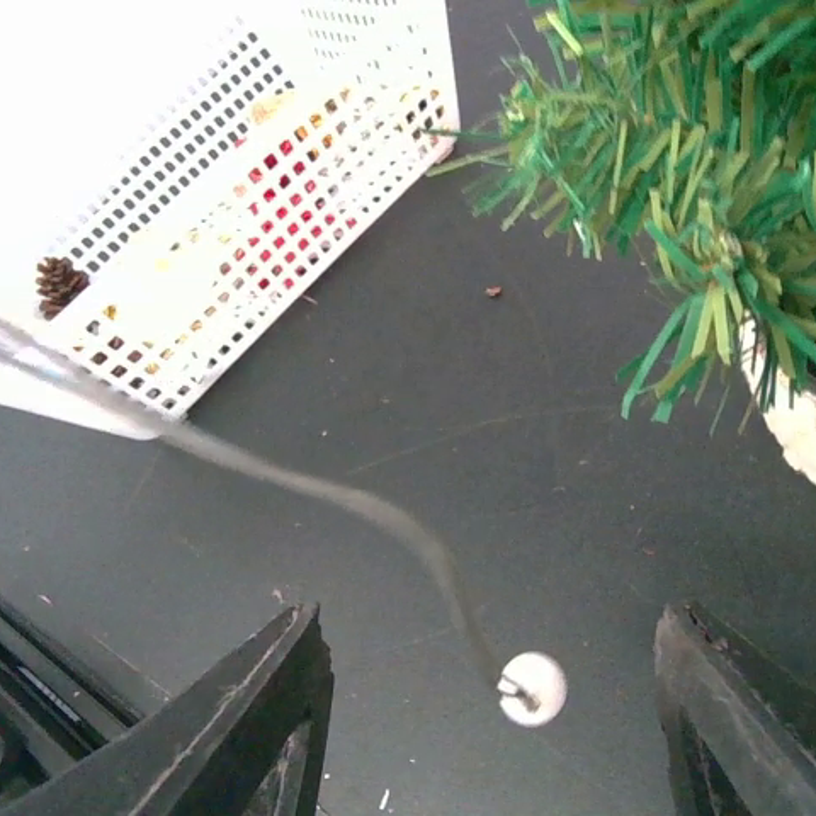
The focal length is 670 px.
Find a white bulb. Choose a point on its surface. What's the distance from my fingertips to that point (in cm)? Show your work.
Where the fingertips would meet: at (493, 641), depth ≈ 9.6 cm
White bulb: at (532, 672), depth ≈ 23.6 cm
Ahead = object depth - fingertip depth = 23.6 - 9.6 = 14.0 cm
Right of the fingertips ≈ 1.8 cm
Down from the fingertips ≈ 6.0 cm
Distance = √(ahead² + right² + down²) = √(14.0² + 1.8² + 6.0²) = 15.3 cm
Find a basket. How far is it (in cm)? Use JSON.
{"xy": [289, 136], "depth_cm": 31.7}
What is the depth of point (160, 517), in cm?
35.5
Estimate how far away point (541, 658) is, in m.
0.238
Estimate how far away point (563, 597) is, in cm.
24.6
